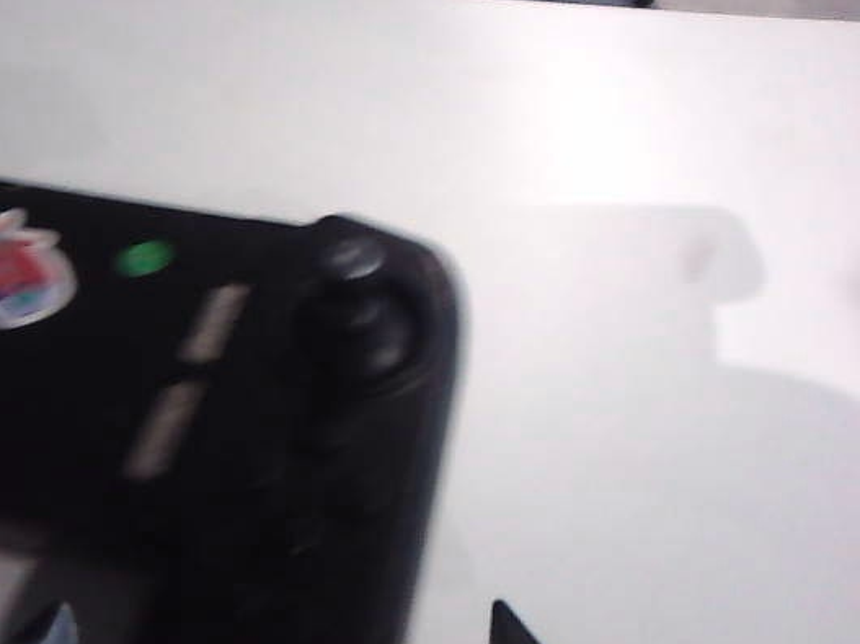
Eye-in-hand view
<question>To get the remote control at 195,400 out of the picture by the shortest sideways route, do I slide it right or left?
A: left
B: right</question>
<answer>A</answer>
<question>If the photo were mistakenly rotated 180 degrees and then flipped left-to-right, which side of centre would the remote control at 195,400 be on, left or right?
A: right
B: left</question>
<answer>B</answer>
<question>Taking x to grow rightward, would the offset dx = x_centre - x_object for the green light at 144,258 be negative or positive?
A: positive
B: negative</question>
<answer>A</answer>
